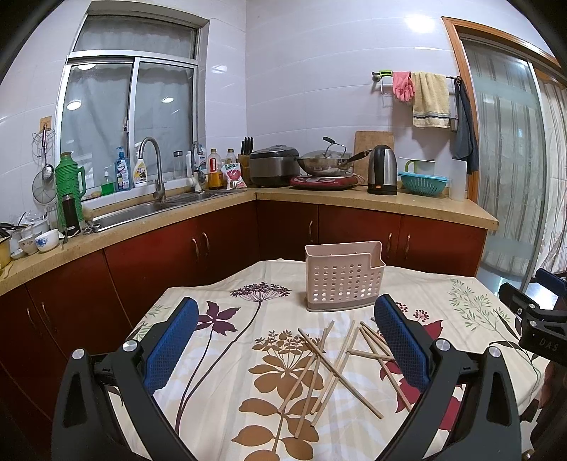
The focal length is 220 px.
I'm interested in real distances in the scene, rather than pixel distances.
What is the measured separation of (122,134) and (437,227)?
1.77 meters

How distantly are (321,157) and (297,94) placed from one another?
737 mm

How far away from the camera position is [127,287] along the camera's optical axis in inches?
24.25

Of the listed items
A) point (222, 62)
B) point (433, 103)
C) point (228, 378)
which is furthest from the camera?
point (222, 62)

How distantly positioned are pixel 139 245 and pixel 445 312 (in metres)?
0.95

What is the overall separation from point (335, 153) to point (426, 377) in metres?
1.12

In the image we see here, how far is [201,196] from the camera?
108.8 cm

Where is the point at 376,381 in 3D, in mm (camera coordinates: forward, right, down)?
(287, 157, 245)

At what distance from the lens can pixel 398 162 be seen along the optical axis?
1.05 m

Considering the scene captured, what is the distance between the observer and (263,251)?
1227mm

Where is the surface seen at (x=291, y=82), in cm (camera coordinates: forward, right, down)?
(135.3, 5.3, -118.8)

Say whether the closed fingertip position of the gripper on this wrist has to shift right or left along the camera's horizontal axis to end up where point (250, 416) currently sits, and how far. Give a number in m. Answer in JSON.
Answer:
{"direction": "left", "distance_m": 0.052}

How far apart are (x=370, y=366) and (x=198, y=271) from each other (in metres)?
0.77

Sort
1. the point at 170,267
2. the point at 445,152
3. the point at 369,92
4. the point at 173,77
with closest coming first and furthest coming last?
1. the point at 170,267
2. the point at 445,152
3. the point at 369,92
4. the point at 173,77

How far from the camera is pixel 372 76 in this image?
3.389 ft

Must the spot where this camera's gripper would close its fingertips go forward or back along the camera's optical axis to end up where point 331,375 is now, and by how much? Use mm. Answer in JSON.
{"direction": "forward", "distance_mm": 184}

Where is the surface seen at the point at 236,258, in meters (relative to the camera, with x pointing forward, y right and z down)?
(1.077, -0.242, 0.101)

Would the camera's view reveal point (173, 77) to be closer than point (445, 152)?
No

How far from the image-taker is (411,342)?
7.1 cm

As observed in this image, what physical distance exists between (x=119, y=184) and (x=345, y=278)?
1248mm

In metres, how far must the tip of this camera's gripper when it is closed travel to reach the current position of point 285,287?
0.50

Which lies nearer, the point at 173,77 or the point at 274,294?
the point at 274,294

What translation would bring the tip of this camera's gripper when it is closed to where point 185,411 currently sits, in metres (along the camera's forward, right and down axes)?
(0.106, -0.158, 0.241)

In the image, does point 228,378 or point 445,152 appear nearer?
point 228,378

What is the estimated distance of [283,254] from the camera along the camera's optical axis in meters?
1.15

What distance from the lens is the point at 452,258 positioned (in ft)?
2.18

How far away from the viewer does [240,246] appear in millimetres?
1084
